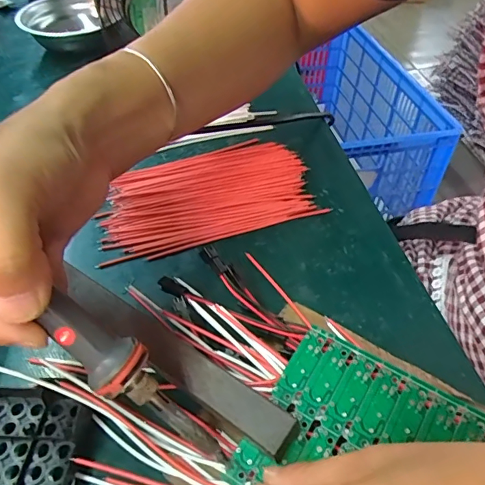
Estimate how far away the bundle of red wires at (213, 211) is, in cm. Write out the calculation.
Edges: (100, 226), (306, 172)
Actual size ≈ 16.9 cm
Size in the image = sqrt((306 - 100)^2 + (226 - 172)^2) = 213 px
Focal length ≈ 460 px
Depth = focal length * actual size / size in the image = 460 * 16.9 / 213 = 36.5 cm
